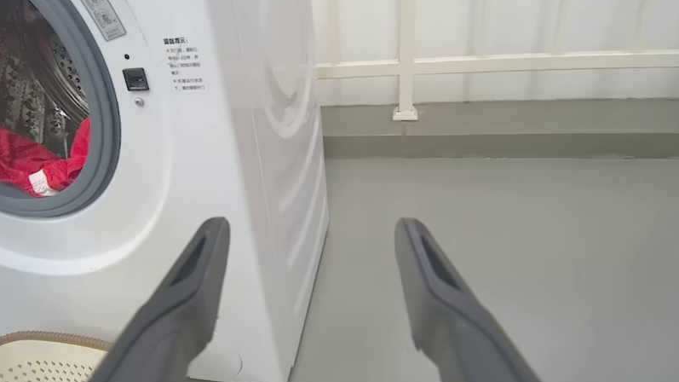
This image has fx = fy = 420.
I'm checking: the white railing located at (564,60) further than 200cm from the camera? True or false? false
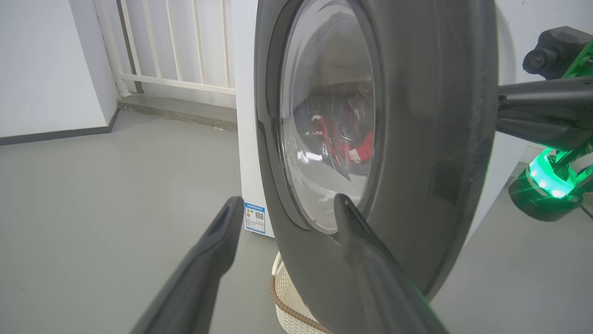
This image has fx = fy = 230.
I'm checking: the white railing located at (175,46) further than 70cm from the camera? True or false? true
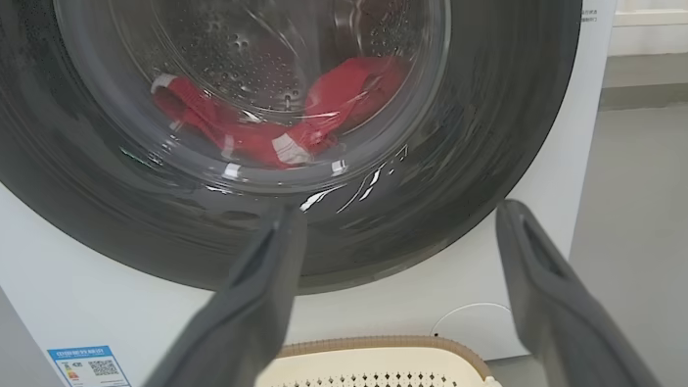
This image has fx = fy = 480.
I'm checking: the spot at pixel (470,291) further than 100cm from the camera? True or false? false
